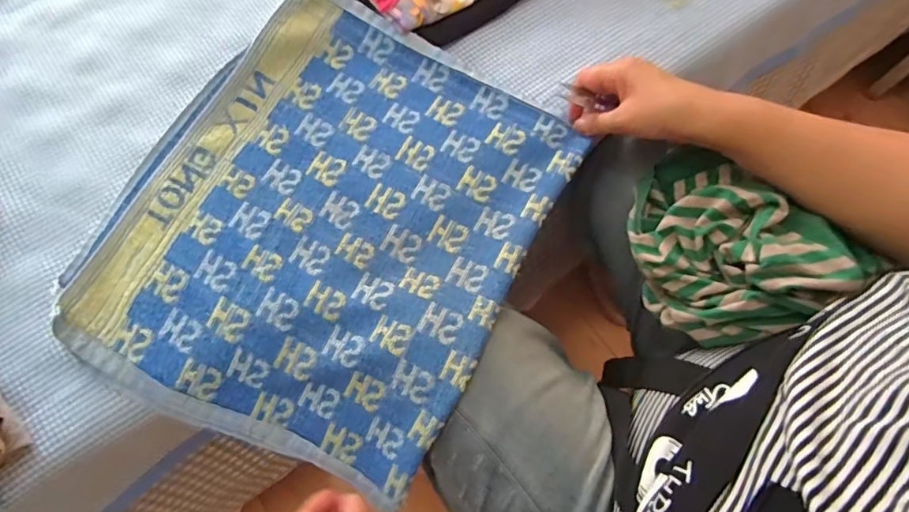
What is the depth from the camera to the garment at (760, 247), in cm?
42.8
